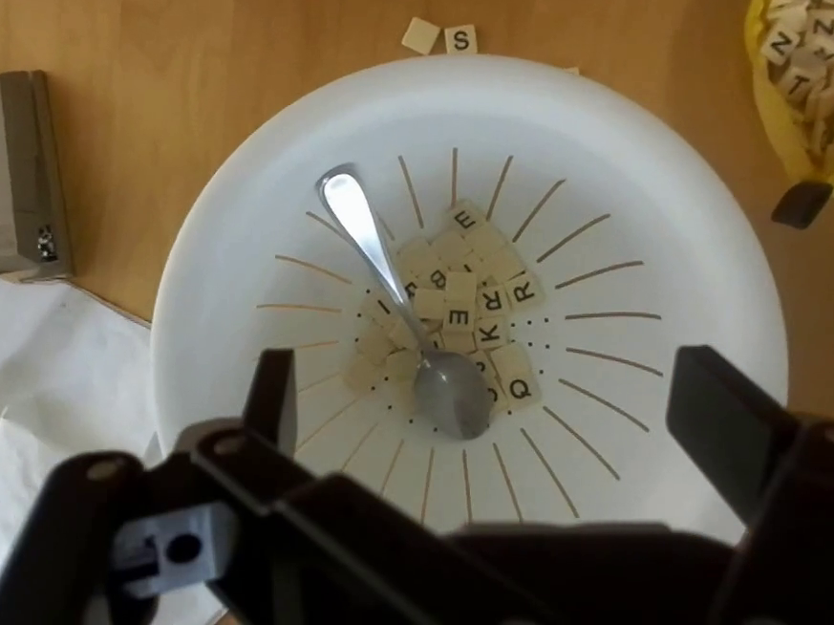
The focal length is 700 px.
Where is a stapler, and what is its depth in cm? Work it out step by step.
Location: (17, 175)
Endpoints: (5, 73), (26, 280)
Apparent span = sqrt((26 - 5)^2 + (280 - 73)^2) = 208 px
True span: about 13.5 cm
Distance = focal length * true span / apparent span = 700 * 13.5 / 208 = 45.4 cm
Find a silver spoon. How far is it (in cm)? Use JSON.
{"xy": [455, 398], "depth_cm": 41.2}
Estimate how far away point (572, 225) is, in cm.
39.0
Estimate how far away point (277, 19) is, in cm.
45.8
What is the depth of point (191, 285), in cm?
31.0
